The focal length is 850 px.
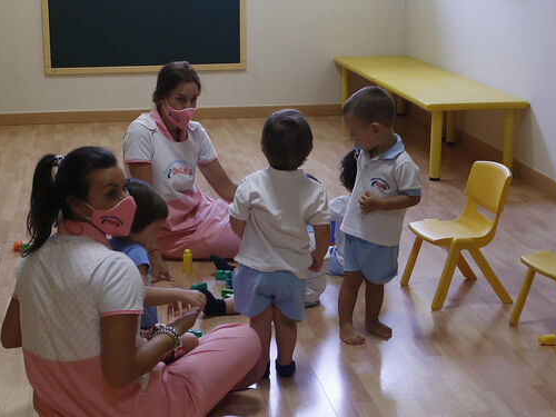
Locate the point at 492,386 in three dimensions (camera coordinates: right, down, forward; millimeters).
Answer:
(684, 569, 2742)

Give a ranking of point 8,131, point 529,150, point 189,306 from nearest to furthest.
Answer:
point 189,306 < point 529,150 < point 8,131

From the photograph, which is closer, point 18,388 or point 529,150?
point 18,388

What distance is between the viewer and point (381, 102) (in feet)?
9.40

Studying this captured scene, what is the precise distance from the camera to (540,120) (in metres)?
5.21

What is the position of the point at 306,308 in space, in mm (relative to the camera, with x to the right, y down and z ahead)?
(111, 394, 3343)

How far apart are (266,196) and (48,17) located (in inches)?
191

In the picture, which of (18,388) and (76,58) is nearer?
(18,388)

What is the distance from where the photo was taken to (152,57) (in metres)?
7.10

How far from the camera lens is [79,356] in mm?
1992

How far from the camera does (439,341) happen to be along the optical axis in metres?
3.08

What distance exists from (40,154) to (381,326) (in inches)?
142

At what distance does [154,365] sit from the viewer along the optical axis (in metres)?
2.08

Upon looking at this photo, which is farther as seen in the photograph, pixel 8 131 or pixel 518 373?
pixel 8 131

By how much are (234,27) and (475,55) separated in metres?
2.14

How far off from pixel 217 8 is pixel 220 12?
0.05 meters

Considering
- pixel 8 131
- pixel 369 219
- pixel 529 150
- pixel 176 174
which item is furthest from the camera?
pixel 8 131

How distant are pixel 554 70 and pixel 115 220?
369 centimetres

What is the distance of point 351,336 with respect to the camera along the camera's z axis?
305 cm

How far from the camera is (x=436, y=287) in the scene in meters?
3.60

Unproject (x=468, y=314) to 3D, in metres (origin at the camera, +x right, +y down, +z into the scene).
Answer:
(0.74, 0.41, 3.32)

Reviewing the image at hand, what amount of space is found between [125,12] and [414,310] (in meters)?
4.50

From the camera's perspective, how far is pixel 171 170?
3.81 m
